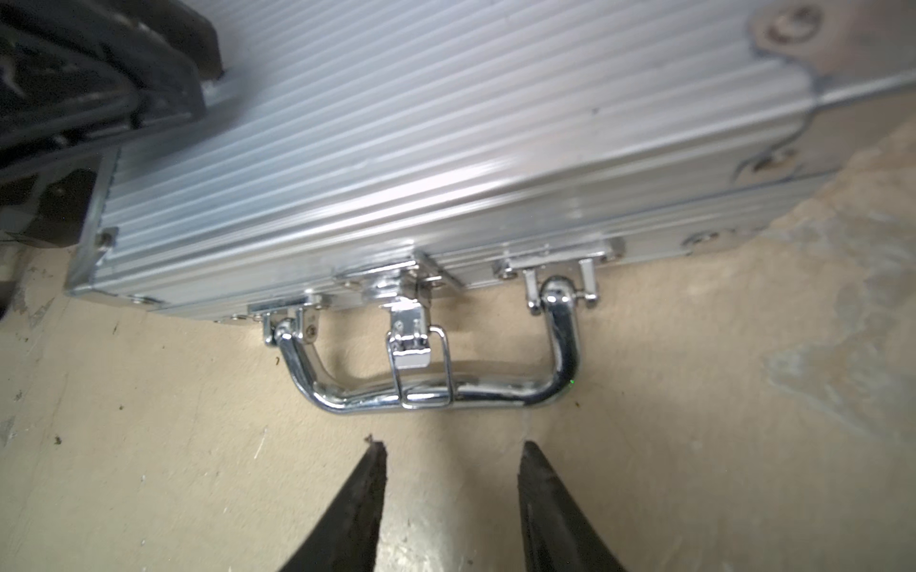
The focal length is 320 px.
how far do the fingers have to go forward to get to the chrome handle @ (418,390)
No need to be exact.
29 mm.
Which way should the end effector shift to line up with the chrome handle @ (418,390), left or right?
Left.
